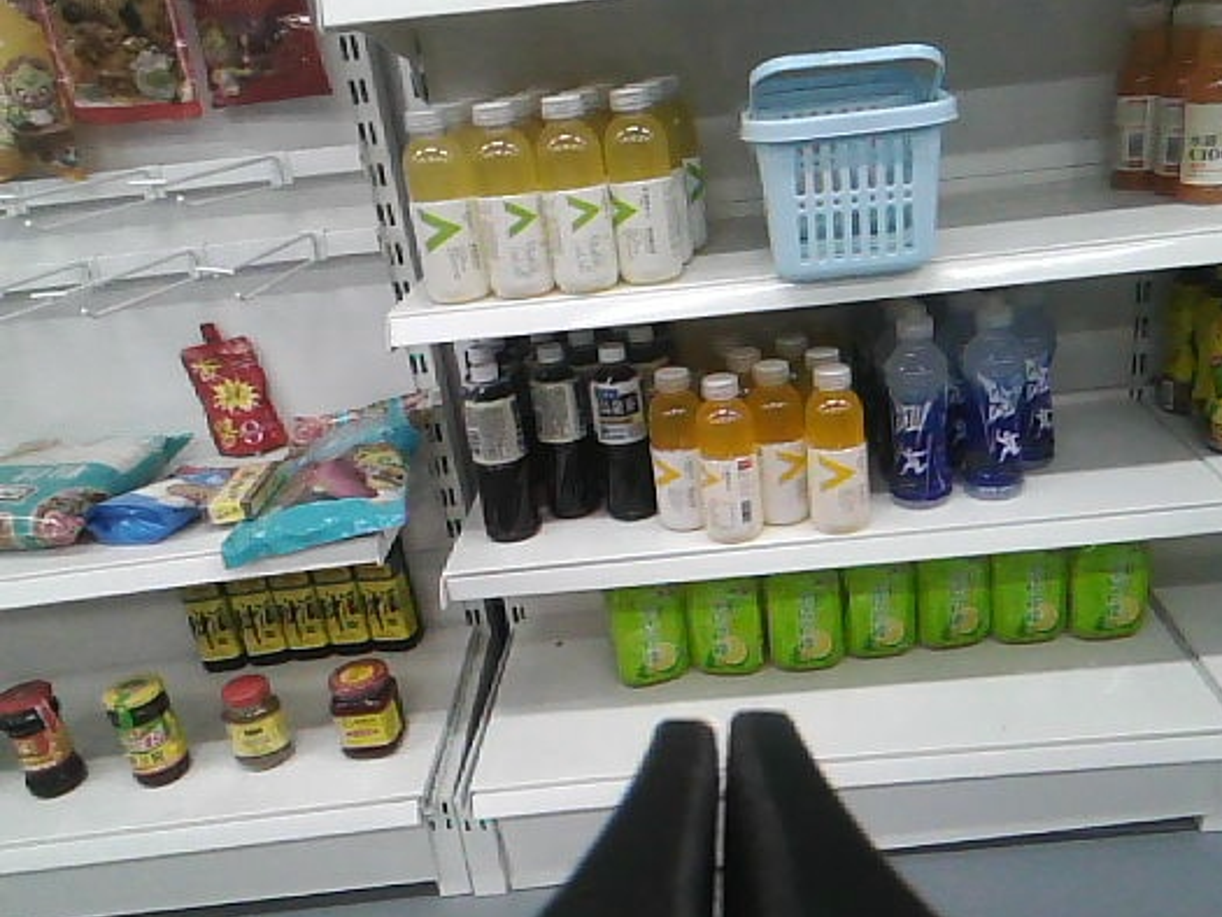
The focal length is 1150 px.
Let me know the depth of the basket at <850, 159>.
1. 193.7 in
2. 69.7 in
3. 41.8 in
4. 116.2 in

3. 41.8 in

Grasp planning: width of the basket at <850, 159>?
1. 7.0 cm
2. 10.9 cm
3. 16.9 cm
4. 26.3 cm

3. 16.9 cm

